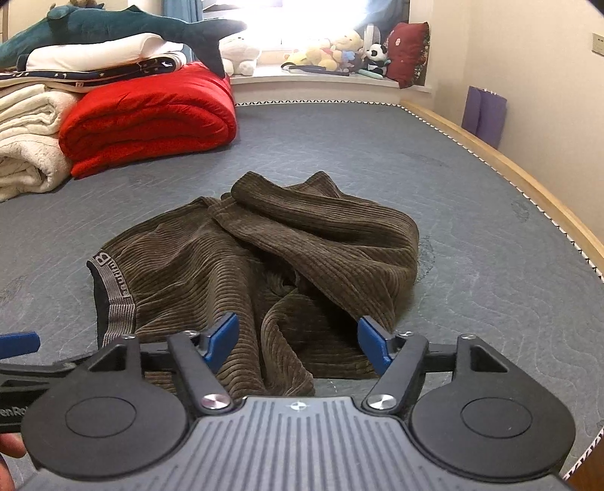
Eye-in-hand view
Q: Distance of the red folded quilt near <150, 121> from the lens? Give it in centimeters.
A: Estimated at 68.3 cm.
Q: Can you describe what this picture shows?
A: A two-jawed gripper with blue tips is in front of a crumpled brown corduroy-like garment on a grey surface, with folded bedding and plush toys near a window behind it.
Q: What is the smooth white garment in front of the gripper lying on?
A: The garment is actually brown and ribbed, and it is lying on a grey surface.
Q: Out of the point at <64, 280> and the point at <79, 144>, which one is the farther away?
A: Probably the point at <79, 144>.
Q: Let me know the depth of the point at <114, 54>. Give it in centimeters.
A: 59.1 cm.
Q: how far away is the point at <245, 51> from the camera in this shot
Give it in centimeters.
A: I'd say 111.4 cm.
